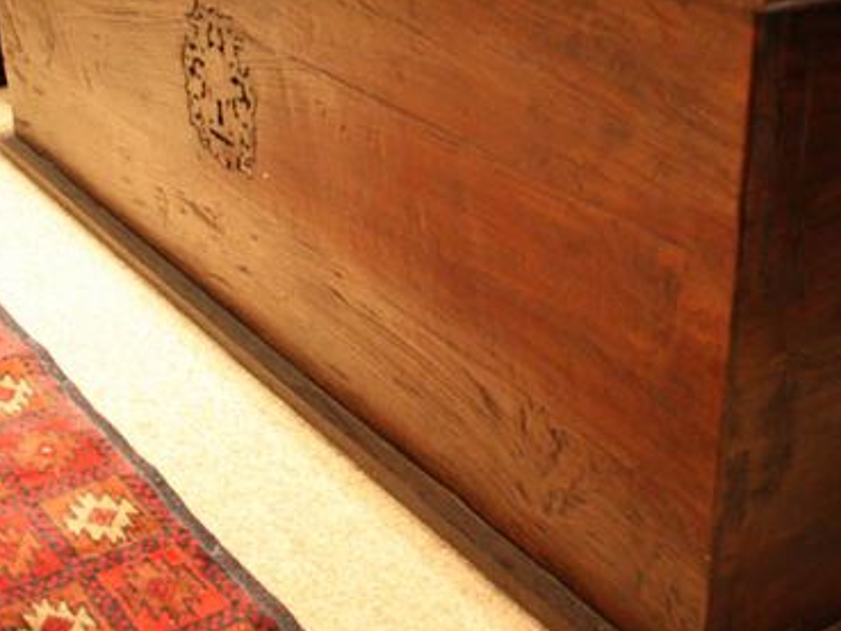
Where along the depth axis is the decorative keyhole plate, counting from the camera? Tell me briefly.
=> 1.9 m.
